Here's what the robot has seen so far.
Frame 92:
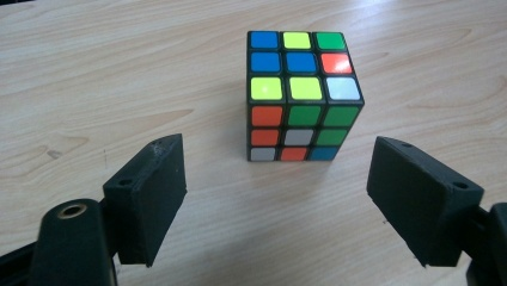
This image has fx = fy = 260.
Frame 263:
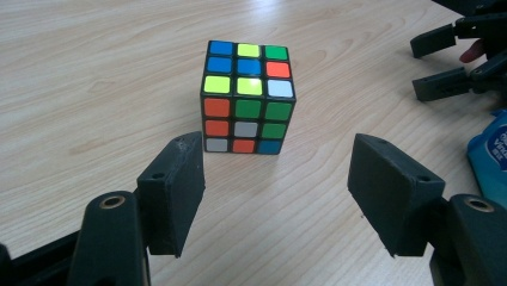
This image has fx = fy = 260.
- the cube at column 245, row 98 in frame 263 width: 5 cm
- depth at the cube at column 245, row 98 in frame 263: 15 cm
